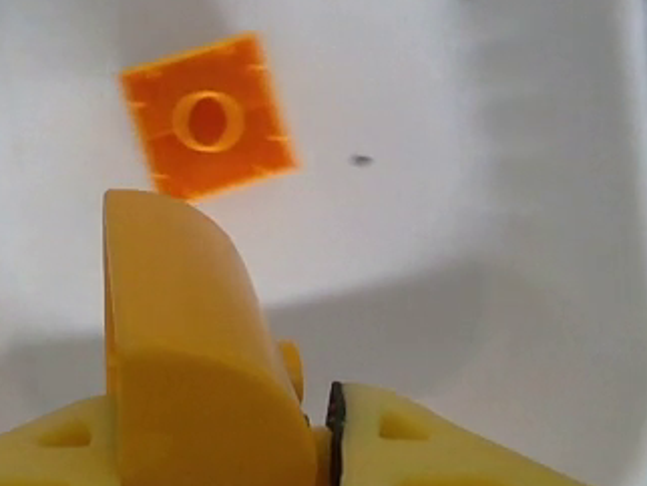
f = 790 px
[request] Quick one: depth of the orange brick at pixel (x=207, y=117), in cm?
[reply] 17.3 cm
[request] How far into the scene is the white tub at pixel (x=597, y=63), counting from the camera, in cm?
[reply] 16.1 cm
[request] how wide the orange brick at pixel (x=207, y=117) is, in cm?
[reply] 3.1 cm
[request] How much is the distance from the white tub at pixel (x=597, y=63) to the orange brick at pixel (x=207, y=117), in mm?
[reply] 82 mm
